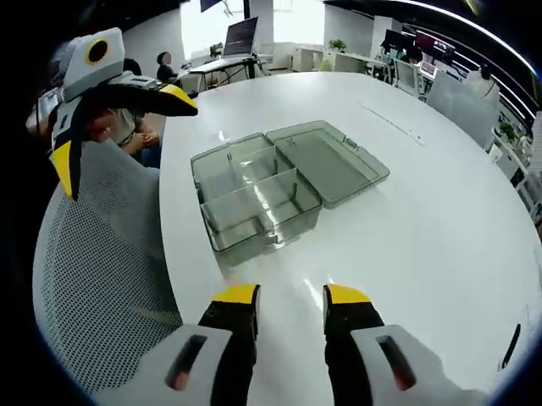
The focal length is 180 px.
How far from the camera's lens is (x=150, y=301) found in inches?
5.99

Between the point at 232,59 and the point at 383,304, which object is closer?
the point at 383,304

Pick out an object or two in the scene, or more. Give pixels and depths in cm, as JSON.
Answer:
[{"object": "desk", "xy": [423, 245], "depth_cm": 18.7}]

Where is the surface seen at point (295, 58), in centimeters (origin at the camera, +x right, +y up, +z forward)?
(28.0, 381.6, 344.4)

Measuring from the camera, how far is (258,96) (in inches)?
19.81

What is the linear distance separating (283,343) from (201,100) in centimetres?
74.7

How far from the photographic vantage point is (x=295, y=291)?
16.8 centimetres

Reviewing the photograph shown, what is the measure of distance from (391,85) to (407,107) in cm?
46.8

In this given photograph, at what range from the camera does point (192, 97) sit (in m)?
0.572

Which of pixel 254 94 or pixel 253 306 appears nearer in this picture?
pixel 253 306

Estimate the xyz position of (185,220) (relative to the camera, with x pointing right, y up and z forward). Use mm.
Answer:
(-139, -19, 222)

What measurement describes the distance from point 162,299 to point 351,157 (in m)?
0.340

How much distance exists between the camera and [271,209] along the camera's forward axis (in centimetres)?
23.0

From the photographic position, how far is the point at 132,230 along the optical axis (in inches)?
7.43

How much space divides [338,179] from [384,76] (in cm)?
439.6

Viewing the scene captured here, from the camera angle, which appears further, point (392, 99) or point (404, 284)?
point (392, 99)

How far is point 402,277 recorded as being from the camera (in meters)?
0.166

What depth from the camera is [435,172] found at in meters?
0.280
